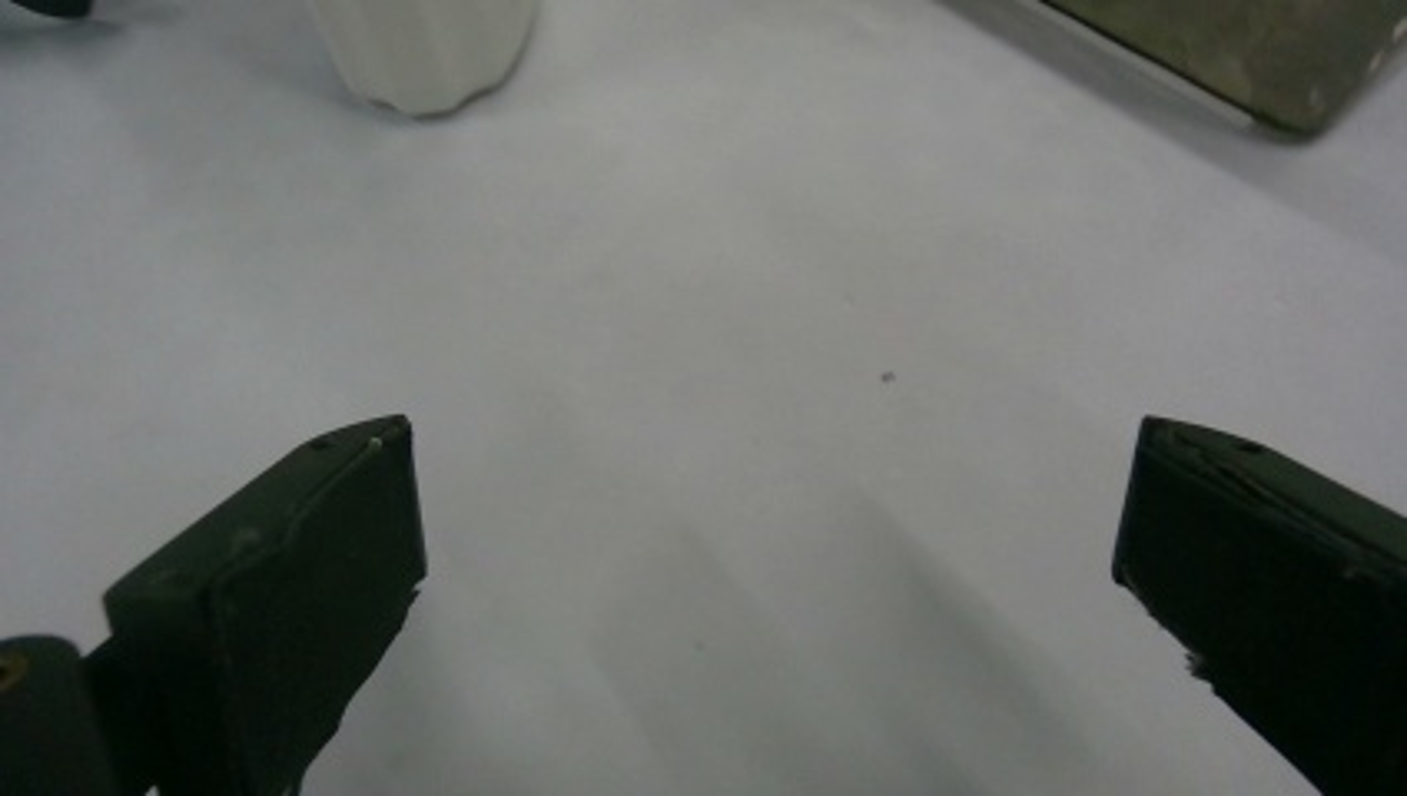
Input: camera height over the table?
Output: About 12.6 cm
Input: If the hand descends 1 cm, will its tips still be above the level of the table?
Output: Yes
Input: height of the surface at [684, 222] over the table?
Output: About 0.0 cm
